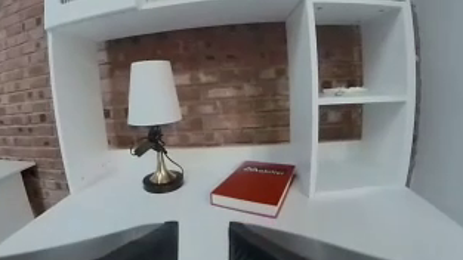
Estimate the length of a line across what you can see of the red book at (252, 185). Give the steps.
Real size ≈ 17.3 cm
Edge pixels: (225, 180), (288, 192)
Size in pixels = √((288 - 225)² + (192 - 180)²) = 64 px
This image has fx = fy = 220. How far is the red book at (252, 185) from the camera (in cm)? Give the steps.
Distance = focal length × real size / size in pixels = 220 × 17.3 / 64 = 59.5 cm
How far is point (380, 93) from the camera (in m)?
0.583
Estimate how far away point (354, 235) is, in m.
0.370
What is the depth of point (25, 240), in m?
0.397
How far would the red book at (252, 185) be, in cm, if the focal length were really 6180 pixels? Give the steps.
Distance = focal length × real size / size in pixels = 6180 × 17.3 / 64 = 1670.5 cm
